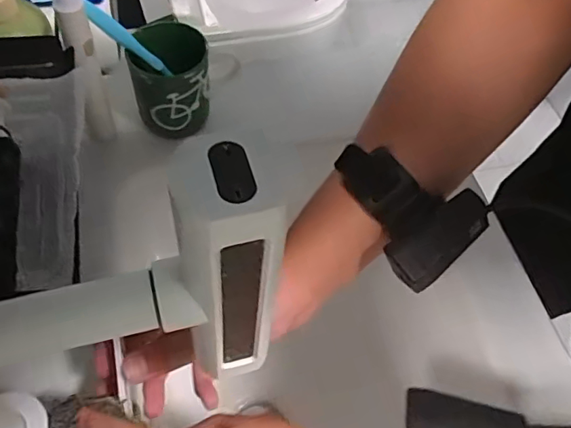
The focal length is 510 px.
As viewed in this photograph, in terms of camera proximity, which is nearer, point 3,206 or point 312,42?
point 3,206

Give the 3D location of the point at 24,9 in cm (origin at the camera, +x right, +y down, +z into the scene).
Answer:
(-22.9, -18.0, 43.6)

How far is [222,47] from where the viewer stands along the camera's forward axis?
3.986 feet

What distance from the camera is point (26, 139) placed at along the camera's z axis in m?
0.384

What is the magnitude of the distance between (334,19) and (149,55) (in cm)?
94.2

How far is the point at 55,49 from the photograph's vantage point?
43.1cm

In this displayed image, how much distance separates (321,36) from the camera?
4.397 feet

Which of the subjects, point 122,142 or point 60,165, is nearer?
point 60,165

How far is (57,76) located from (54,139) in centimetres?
6.9

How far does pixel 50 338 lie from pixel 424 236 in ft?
0.753

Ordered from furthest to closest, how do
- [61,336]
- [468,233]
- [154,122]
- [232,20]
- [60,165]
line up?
1. [232,20]
2. [154,122]
3. [60,165]
4. [468,233]
5. [61,336]

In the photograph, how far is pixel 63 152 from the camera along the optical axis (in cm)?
38.1

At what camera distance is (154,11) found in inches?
66.72

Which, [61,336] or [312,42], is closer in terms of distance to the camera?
[61,336]

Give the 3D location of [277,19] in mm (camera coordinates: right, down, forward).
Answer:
(-22, -492, 1277)

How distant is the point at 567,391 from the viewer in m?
0.460

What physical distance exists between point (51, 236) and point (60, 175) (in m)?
0.049

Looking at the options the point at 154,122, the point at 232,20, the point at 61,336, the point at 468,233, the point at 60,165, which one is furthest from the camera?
the point at 232,20

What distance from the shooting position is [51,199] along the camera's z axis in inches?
14.35

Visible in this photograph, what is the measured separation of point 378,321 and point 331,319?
0.157ft

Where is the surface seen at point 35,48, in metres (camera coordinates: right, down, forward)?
(-0.216, -0.143, 0.431)

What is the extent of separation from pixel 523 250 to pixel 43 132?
509mm

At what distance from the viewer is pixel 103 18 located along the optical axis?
1.464ft
